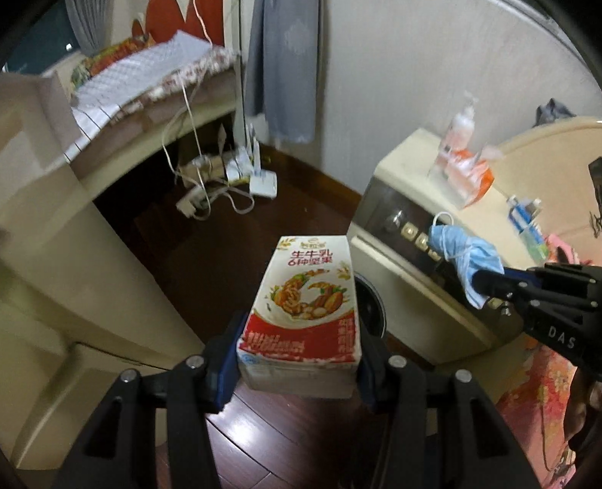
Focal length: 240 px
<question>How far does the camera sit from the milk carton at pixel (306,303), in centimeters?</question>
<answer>10.6 cm</answer>
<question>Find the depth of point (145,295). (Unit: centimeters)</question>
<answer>40.8 cm</answer>
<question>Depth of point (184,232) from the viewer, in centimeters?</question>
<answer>83.8 cm</answer>
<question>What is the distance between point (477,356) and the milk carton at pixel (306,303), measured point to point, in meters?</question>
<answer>0.577 m</answer>
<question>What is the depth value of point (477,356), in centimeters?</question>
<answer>40.1 cm</answer>
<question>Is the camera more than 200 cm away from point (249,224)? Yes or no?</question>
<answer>no</answer>
